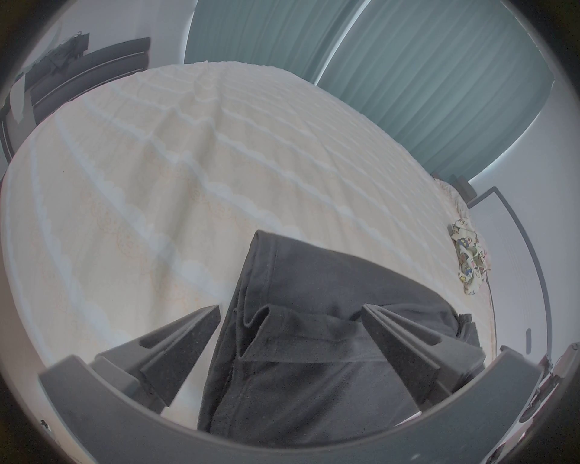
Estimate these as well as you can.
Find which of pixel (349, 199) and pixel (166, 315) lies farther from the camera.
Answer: Pixel (349, 199)
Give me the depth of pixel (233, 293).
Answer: 10.3 centimeters
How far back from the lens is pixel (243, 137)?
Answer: 19.5 centimeters
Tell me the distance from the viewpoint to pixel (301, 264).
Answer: 12.1 centimeters
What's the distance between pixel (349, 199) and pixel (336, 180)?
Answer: 3.8 centimeters
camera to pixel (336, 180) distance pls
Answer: 23.4 centimeters
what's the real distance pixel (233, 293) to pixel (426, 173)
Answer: 132.8 centimeters
